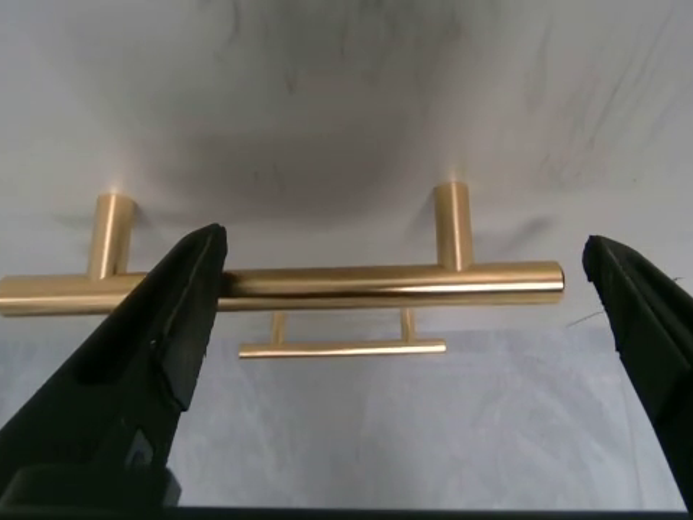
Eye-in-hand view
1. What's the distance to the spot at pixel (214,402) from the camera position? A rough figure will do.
The depth is 51 cm.
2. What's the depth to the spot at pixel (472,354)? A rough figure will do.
50 cm.
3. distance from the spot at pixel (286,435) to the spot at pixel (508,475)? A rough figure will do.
I get 24 cm.
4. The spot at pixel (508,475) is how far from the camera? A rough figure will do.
Estimated at 47 cm.
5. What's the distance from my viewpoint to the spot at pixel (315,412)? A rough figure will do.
Its depth is about 50 cm.
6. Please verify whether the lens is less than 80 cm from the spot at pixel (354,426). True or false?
true
